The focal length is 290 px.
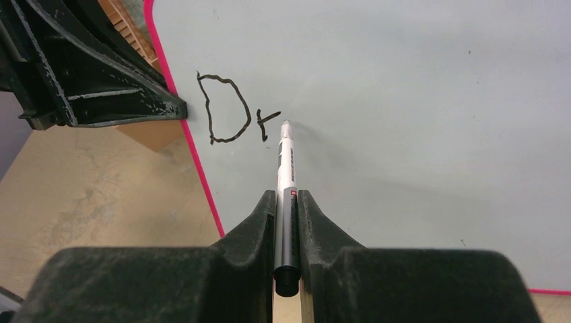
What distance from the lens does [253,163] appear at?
0.824 feet

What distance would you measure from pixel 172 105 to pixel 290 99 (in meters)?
0.089

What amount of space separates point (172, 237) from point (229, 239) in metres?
0.361

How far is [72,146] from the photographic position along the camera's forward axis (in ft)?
1.613

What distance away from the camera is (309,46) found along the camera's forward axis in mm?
190

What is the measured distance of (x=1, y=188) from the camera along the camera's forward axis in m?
0.491

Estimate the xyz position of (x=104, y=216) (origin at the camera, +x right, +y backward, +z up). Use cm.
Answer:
(-28.2, -43.6, -7.5)

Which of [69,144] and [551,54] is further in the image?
[69,144]

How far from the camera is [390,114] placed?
0.206m

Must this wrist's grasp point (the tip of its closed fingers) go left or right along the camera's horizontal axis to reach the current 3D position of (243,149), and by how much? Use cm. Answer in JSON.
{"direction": "left", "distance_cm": 3.8}

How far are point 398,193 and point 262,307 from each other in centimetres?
19.6

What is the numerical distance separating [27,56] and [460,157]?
302 mm

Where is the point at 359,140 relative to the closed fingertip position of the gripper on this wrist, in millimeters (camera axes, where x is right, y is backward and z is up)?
(54, -72, 35)

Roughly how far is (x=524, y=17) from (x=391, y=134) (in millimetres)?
99

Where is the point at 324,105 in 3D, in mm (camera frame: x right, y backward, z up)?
(24, -211, 44)

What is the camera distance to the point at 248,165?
254mm

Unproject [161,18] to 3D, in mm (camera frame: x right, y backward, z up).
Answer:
(-86, -194, 99)

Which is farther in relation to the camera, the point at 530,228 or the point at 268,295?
the point at 530,228

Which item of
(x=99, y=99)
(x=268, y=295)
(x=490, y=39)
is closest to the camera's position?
(x=268, y=295)

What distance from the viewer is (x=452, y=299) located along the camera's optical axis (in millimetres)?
32

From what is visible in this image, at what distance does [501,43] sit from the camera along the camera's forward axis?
17.2cm

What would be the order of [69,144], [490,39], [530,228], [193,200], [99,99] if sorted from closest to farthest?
[490,39]
[99,99]
[530,228]
[193,200]
[69,144]

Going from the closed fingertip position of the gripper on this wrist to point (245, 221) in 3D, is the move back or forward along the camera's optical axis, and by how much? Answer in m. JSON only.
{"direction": "back", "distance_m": 0.049}

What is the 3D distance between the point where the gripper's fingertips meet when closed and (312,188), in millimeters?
108

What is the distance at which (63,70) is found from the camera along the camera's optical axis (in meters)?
0.202

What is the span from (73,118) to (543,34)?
1.026 feet

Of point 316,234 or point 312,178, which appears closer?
point 316,234
